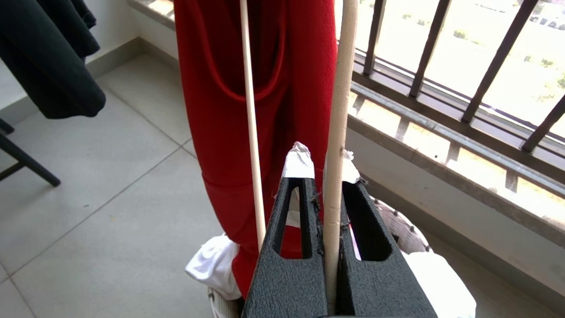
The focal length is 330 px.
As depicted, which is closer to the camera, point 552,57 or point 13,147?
point 552,57

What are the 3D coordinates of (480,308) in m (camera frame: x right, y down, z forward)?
(0.503, 0.380, 0.815)

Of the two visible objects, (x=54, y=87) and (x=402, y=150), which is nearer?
(x=54, y=87)

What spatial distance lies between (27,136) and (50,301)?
29.51 inches

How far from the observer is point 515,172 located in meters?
0.702

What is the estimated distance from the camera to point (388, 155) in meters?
0.851

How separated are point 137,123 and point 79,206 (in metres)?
0.388

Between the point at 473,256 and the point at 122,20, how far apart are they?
1.628m

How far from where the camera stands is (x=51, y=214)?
3.572 feet

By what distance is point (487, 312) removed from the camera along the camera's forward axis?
80.6 centimetres

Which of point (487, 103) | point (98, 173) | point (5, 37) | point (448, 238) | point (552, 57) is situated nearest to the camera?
point (5, 37)

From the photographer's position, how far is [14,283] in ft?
3.115

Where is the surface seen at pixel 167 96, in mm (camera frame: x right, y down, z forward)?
(-486, -266, 1425)

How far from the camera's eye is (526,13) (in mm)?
562

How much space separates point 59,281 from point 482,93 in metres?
1.184

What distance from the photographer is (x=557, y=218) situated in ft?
2.077

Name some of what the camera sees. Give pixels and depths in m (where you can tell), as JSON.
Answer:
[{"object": "dark chair leg", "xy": [16, 151], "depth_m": 1.029}, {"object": "wire", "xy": [341, 86]}]

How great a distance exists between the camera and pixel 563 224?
625 mm
